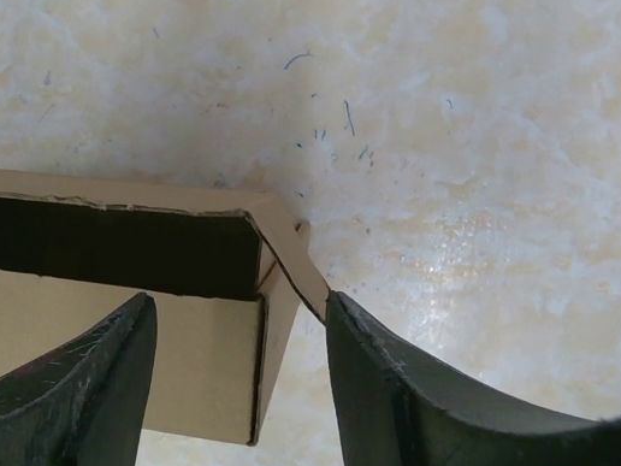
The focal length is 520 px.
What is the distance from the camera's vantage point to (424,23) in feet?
1.162

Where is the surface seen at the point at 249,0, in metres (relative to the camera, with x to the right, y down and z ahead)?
(-0.043, -0.162, 0.359)

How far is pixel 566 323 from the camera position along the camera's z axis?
1.203ft

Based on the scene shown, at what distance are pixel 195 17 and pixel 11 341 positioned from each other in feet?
0.851

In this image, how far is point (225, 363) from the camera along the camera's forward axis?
19.2 centimetres

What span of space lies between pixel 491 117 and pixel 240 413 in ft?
0.858

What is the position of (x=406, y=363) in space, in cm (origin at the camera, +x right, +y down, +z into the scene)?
(1.7, 2.3, 9.6)

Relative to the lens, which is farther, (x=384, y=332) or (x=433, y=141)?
(x=433, y=141)

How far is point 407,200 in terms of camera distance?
36.5 centimetres

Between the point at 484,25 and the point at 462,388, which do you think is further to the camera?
the point at 484,25

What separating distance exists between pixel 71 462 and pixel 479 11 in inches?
14.19

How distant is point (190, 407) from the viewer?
196mm

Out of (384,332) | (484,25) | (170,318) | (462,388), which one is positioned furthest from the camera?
(484,25)

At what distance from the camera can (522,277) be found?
0.366m

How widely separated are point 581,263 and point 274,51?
0.250 metres

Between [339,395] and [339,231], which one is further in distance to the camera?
[339,231]

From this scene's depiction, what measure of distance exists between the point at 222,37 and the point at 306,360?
238mm

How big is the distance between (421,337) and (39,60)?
347 mm

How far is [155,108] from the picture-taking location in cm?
36.9

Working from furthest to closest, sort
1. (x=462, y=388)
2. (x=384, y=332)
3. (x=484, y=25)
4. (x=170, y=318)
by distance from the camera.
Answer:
1. (x=484, y=25)
2. (x=170, y=318)
3. (x=384, y=332)
4. (x=462, y=388)

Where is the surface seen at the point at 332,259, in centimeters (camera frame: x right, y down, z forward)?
(1.5, 1.9, 37.2)

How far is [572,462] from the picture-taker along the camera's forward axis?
0.148ft

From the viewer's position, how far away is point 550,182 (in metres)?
0.359
